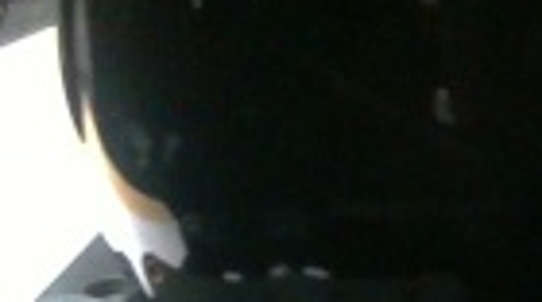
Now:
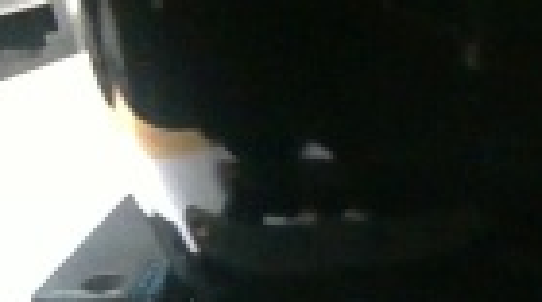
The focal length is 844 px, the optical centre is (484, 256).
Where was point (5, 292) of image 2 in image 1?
[16, 253]
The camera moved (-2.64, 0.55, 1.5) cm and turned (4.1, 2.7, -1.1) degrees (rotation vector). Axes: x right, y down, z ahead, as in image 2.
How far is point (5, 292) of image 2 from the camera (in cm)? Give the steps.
Match in image 1: (16, 253)
Lens distortion: small
With the camera's turn undone = (16, 253) rotated by (-4.1, -2.7, 1.1) degrees = (-39, 305)
Shift in x = -39 - 5 = -44 px
Pixels from centre = -39 - 484 = -523 px
Depth = (focal length × move right - pixels from centre × move ahead) / shift = (844 × (-2.64) - (-523) × 1.5) / (-44) = (-2228.16 - (-784.5)) / (-44) = -1443.66 / (-44) = 32.8 cm
